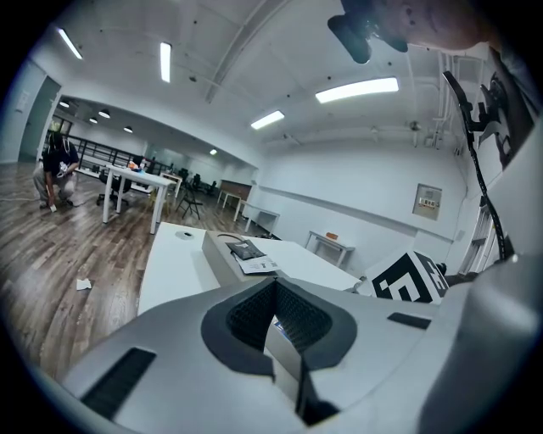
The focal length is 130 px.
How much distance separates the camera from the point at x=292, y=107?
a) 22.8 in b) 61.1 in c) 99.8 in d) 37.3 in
c

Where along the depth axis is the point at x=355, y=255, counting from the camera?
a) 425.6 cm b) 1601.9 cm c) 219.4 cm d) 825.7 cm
c

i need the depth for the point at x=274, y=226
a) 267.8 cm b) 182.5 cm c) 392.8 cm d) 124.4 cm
c

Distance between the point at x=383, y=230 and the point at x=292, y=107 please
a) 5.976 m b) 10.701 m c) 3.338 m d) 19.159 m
c

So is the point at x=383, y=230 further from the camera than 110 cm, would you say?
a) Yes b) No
a

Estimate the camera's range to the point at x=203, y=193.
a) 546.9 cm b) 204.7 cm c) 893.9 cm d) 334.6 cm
a

